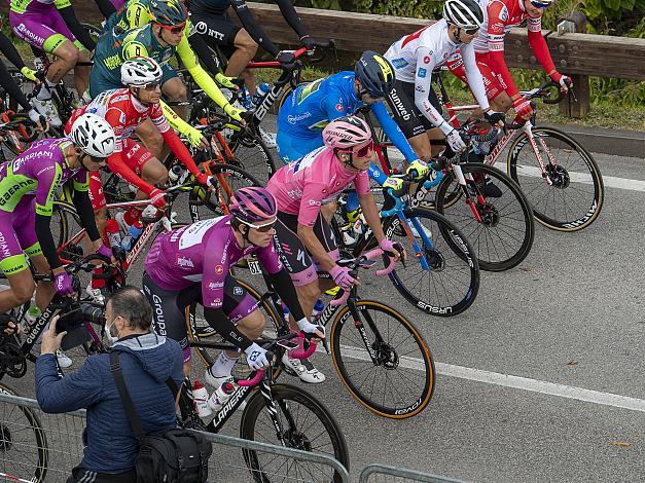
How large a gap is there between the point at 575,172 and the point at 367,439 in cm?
654

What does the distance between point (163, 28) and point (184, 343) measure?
20.5ft

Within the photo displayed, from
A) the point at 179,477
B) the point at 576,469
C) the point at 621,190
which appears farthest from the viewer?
the point at 621,190

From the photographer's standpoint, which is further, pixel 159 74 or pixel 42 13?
pixel 42 13

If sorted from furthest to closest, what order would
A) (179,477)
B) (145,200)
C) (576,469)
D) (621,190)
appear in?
(621,190) > (145,200) > (576,469) > (179,477)

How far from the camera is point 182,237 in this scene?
52.8 ft

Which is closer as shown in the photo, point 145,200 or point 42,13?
point 145,200

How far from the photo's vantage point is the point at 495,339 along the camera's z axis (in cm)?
1958

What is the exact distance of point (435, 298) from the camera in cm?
2056

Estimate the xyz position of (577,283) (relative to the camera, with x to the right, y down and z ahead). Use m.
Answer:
(2.23, 0.36, 21.21)

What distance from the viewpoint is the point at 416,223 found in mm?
19689

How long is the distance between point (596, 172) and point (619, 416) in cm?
576

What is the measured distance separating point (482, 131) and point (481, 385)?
4.67m

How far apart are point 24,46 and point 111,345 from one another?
24.9 metres

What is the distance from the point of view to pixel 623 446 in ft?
54.2

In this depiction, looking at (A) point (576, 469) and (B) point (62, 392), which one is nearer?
(B) point (62, 392)

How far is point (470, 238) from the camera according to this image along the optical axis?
22425mm

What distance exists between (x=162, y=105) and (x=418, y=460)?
6.13 meters

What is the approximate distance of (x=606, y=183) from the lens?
25.0 meters

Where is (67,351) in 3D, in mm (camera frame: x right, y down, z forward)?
(-2065, 895, 19621)

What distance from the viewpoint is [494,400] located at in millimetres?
17893

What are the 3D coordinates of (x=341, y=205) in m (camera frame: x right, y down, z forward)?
(0.16, -0.32, 20.97)

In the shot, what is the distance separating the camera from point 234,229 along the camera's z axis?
15530 millimetres
